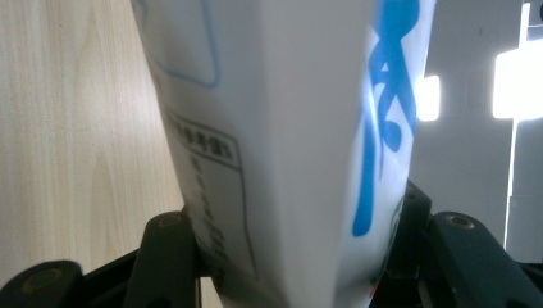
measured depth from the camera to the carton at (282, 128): 48 mm
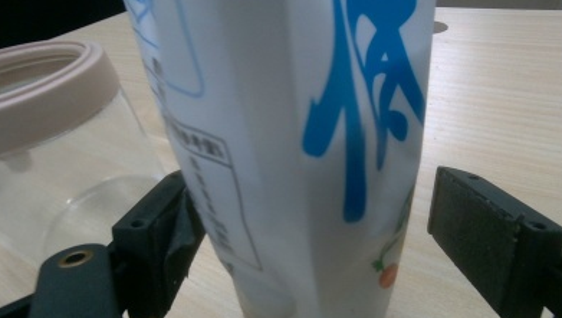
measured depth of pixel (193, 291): 148 mm
